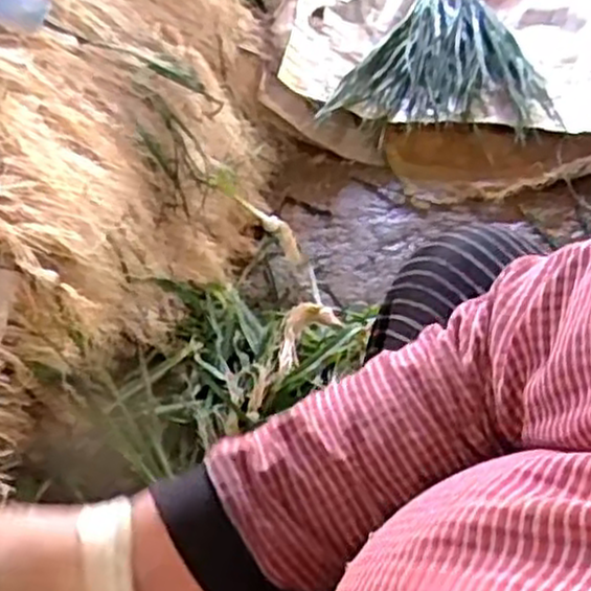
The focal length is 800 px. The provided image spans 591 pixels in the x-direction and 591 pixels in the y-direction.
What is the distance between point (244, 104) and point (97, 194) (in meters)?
0.501

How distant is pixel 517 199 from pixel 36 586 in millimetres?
1047

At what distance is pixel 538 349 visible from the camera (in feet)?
1.112

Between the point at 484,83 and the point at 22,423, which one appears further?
the point at 484,83

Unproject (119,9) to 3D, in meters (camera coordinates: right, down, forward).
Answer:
(-0.199, -0.327, 0.941)

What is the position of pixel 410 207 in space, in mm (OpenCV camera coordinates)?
(185, -141, 1270)

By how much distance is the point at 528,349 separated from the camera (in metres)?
0.343

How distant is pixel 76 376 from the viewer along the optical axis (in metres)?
0.687

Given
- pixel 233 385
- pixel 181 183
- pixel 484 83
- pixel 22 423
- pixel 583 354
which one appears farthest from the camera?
pixel 484 83

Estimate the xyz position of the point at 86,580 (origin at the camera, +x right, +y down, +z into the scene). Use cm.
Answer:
(-9.2, 12.6, 37.0)

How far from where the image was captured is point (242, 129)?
3.861ft

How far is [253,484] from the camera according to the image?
37.9 centimetres

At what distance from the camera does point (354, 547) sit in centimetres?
38.0

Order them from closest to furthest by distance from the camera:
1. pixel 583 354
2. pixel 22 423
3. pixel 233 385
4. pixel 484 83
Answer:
pixel 583 354, pixel 22 423, pixel 233 385, pixel 484 83

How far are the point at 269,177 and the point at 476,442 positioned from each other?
0.927 metres

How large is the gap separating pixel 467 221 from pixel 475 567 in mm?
1011

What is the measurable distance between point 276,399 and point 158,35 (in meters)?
0.471

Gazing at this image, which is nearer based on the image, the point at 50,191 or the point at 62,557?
the point at 62,557

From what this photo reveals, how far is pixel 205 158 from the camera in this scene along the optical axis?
101.0cm

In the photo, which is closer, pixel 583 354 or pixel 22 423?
pixel 583 354

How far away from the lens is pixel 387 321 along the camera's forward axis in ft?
1.957

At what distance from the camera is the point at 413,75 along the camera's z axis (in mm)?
1369

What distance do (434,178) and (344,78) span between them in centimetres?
24.1
